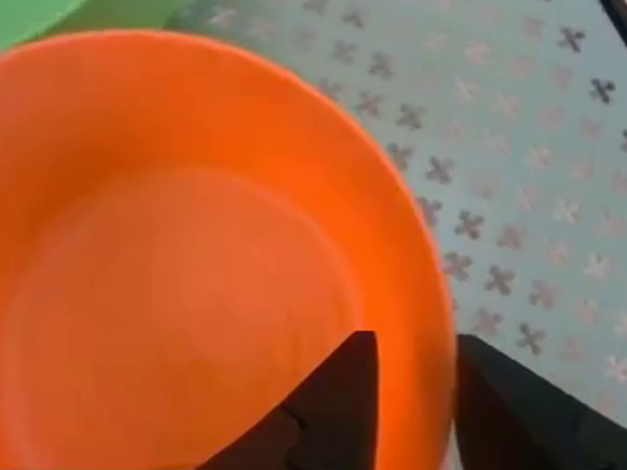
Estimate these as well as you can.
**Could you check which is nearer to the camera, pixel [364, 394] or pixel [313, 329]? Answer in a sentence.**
Pixel [364, 394] sits closer.

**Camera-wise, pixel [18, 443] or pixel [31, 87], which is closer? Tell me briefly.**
Closer: pixel [31, 87]

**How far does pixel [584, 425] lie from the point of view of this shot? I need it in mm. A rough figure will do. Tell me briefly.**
About 66 mm from the camera.

